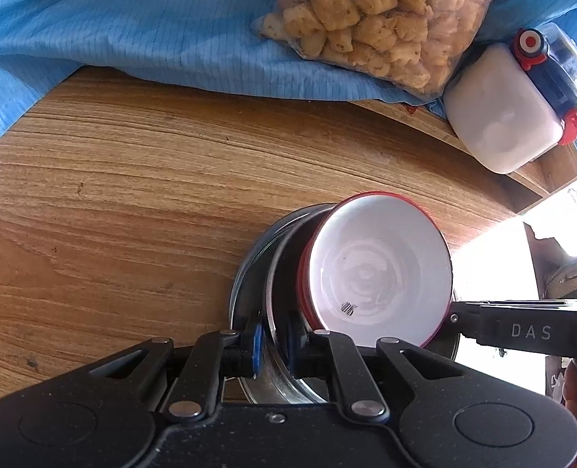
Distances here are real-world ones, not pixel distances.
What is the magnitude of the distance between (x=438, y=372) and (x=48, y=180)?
258 millimetres

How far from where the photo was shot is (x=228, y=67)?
19.7cm

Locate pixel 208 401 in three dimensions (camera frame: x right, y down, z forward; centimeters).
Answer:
(-1.7, 3.6, 5.9)

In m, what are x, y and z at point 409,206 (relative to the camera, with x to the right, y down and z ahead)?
(0.065, -0.015, 0.158)

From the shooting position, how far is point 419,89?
22.9 cm

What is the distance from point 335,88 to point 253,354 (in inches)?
7.97

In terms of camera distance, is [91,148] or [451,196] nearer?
[91,148]

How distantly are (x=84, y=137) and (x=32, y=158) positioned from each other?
4.8 cm

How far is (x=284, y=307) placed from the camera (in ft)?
0.481

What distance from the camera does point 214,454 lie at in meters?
0.045

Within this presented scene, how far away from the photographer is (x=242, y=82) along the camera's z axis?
0.212m

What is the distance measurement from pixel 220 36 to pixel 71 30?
0.124 meters

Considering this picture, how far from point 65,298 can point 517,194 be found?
543mm

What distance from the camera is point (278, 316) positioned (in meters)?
0.145

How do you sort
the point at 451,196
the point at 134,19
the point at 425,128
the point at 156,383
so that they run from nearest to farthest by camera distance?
the point at 156,383 → the point at 134,19 → the point at 425,128 → the point at 451,196

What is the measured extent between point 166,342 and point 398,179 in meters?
0.274

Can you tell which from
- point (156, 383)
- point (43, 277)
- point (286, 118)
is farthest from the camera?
point (286, 118)

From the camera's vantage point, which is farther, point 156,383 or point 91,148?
point 91,148

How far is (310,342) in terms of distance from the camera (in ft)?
0.350

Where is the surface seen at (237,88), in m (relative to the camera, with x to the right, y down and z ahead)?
(-0.038, -0.112, 0.220)

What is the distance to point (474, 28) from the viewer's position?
0.168 metres

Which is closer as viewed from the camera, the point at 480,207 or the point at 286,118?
the point at 286,118

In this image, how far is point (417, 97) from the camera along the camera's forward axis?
0.244m
